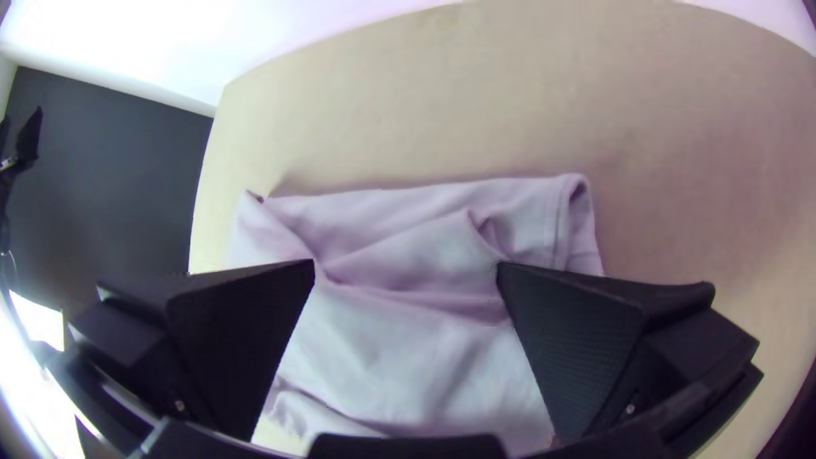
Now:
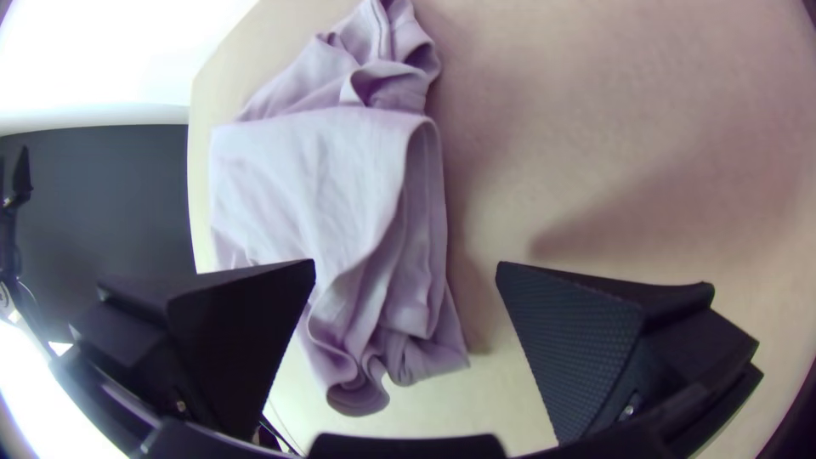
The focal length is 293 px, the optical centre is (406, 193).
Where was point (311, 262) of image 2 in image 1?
on the gripper
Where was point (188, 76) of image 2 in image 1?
[220, 80]
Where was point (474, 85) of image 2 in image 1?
hidden
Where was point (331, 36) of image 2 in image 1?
[484, 222]
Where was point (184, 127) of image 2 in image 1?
[204, 118]
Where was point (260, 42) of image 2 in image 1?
[324, 101]
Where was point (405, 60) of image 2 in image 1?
hidden
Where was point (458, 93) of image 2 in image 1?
hidden
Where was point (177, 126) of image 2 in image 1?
[197, 115]
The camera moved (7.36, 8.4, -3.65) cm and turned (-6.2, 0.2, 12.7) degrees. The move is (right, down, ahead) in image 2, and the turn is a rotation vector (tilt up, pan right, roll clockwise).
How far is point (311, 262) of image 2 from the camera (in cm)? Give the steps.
Same point in image 1: it moves with the camera, so can't triangulate
Depth ≈ 10.3 cm
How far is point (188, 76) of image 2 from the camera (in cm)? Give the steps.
Same point in image 1: (220, 80)
Lens distortion: too large to triangulate
Depth ≈ 54.4 cm
